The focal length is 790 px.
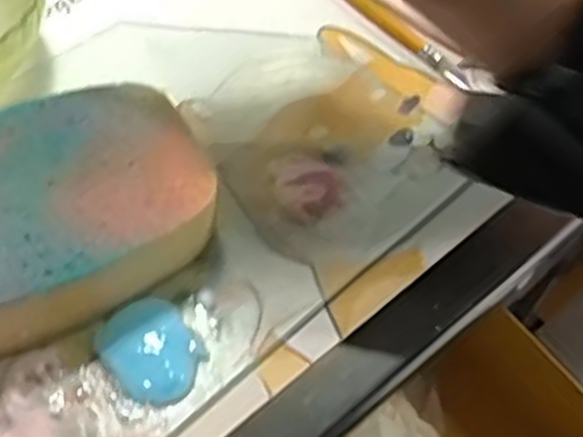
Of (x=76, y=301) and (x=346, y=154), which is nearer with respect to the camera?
(x=76, y=301)

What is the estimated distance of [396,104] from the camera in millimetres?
384

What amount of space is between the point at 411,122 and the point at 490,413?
0.220m

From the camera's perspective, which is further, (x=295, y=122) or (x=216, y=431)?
(x=295, y=122)

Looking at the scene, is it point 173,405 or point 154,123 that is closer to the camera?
point 173,405

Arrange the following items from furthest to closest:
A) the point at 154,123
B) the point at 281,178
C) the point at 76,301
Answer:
the point at 281,178, the point at 154,123, the point at 76,301

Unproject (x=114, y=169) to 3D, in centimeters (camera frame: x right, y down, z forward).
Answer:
(-6.8, -1.9, 29.8)

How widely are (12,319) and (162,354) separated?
55mm

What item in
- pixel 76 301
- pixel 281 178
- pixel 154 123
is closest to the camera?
pixel 76 301

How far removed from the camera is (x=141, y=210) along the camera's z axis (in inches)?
11.32

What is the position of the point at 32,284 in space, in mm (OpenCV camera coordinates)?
(-88, 22, 265)

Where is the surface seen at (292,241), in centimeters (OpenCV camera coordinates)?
(0.0, 0.9, 32.8)

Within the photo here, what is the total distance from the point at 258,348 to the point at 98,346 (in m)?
0.059

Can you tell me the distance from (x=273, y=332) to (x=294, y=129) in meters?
0.104

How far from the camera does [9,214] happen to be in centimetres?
27.9

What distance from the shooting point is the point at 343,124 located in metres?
0.370

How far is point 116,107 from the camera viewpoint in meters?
0.317

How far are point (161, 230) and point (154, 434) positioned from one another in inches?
2.78

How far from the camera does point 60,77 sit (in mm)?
377

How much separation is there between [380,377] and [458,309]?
0.158 feet

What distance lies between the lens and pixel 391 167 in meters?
0.361

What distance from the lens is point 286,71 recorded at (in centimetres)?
38.6

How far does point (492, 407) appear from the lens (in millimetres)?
509
